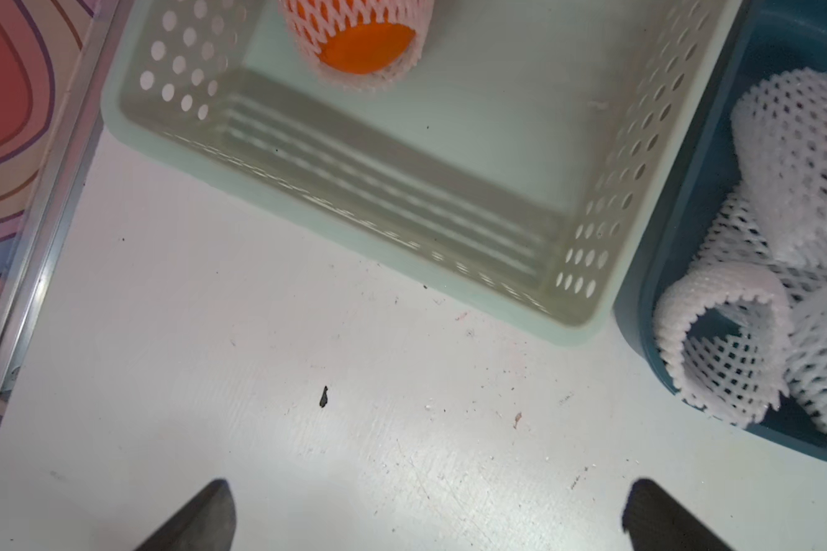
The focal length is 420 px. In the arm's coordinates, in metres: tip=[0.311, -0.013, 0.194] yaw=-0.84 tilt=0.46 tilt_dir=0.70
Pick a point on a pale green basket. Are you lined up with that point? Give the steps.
Pale green basket: pixel (486, 176)
Going straight down, the gripper lands at: (424, 348)
Offset right in the image ~ 0.040 m
Offset up in the image ~ 0.106 m
Image right, in the arm's axes = (cos(yaw), sin(yaw)) = (cos(-0.84), sin(-0.84)) = (0.667, -0.745)
Image up, in the arm's axes = (-sin(yaw), cos(yaw)) = (0.745, 0.667)
Move = offset right * image right + offset up * image up = 0.040 * (0.667, -0.745) + 0.106 * (0.745, 0.667) = (0.106, 0.041) m
Goal = tip + move = (0.311, -0.013) + (0.106, 0.041) = (0.417, 0.028) m
Distance to move = sqrt(0.106**2 + 0.041**2) = 0.114 m
Lined up (within 0.02 m)? 0.114 >= 0.02, so no
